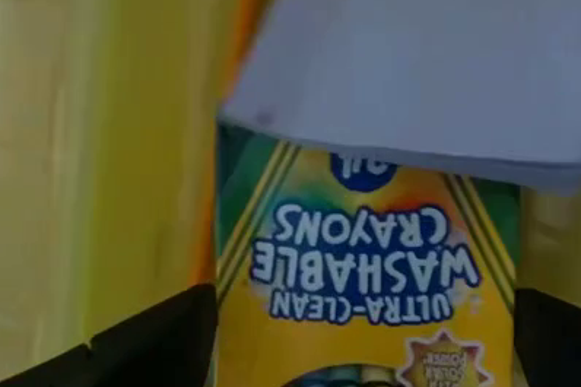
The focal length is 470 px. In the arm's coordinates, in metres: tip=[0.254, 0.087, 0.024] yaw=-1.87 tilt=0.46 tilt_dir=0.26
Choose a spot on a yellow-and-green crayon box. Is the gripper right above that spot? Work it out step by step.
Yellow-and-green crayon box: pixel (362, 327)
Where the gripper would land: (374, 313)
Error right in the picture ≈ -0.001 m
Error up in the picture ≈ -0.003 m
Picture right, in the arm's axes = (cos(yaw), sin(yaw)) = (cos(-1.87), sin(-1.87)) = (-0.295, -0.956)
Picture up, in the arm's axes = (-sin(yaw), cos(yaw)) = (0.956, -0.295)
Move = error right × picture right + error up × picture up = -0.001 × (-0.295, -0.956) + (-0.003) × (0.956, -0.295) = (-0.003, 0.002) m
Goal = tip + move = (0.254, 0.087) + (-0.003, 0.002) = (0.251, 0.089) m
Distance to move = √((-0.003)² + 0.002²) = 0.004 m
Lined up (within 0.02 m)? 0.004 < 0.02, so yes
